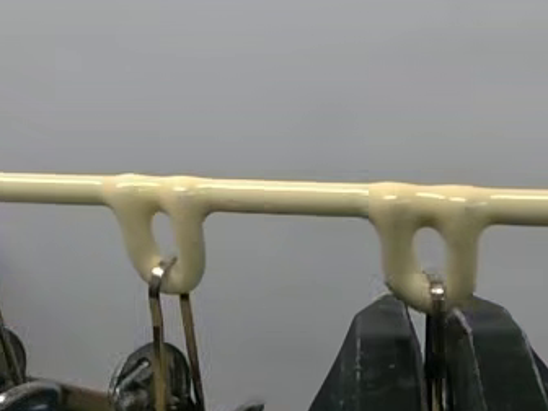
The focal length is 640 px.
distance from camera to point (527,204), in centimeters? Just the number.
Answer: 9
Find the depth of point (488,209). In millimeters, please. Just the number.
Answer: 90
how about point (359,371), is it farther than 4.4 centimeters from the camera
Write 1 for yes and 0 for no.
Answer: 1
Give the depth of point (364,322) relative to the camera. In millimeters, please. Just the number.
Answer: 85
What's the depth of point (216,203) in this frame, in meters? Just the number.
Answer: 0.11
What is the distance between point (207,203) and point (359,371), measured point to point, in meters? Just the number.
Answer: 0.04
